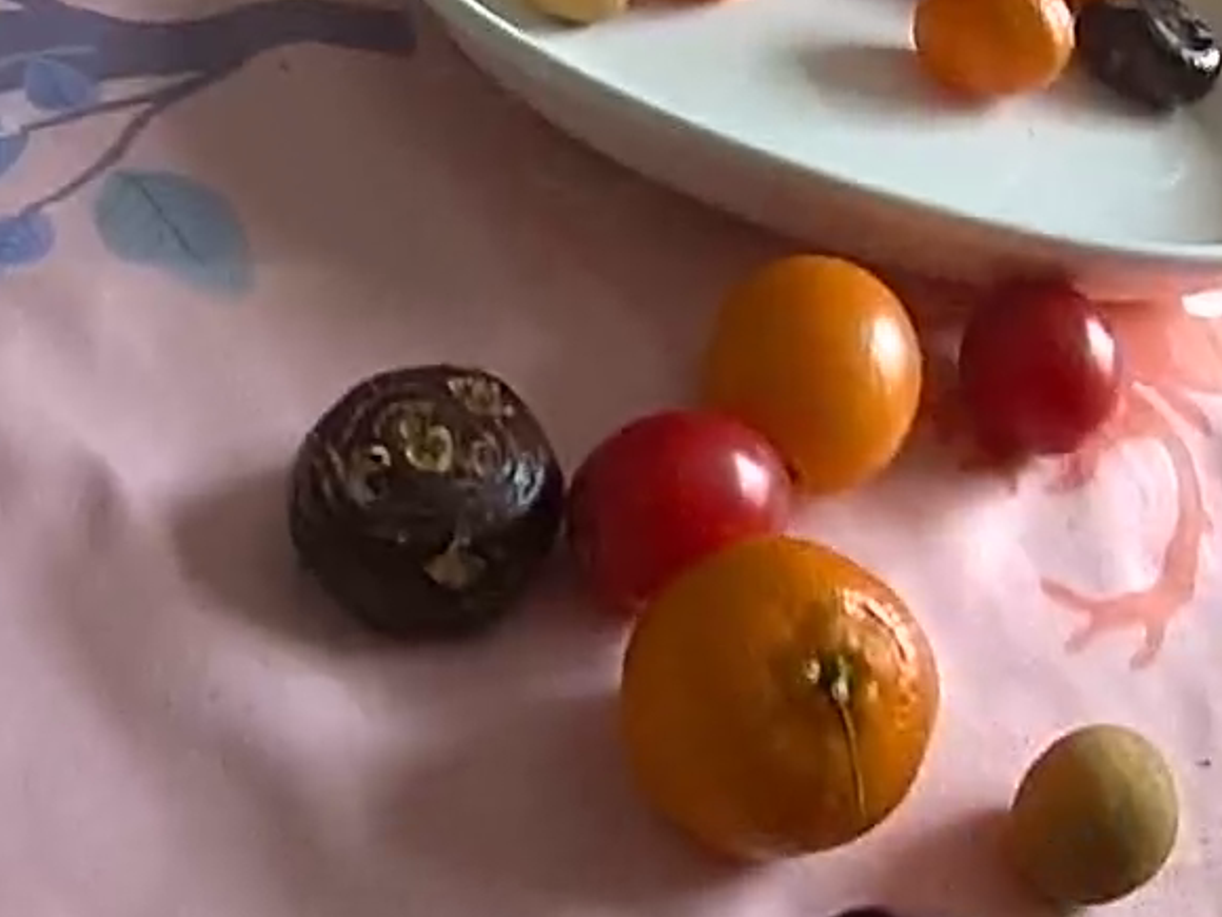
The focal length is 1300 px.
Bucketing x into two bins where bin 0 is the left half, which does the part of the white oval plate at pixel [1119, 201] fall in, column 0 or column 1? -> column 1
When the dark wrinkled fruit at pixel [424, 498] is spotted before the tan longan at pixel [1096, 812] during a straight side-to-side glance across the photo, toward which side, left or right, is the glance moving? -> right
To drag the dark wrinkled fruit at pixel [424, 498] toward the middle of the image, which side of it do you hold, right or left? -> right
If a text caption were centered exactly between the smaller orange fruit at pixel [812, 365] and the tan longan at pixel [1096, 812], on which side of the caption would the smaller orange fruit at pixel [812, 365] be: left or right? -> left
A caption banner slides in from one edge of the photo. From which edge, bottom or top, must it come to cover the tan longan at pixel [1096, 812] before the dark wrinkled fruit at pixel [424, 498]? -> bottom
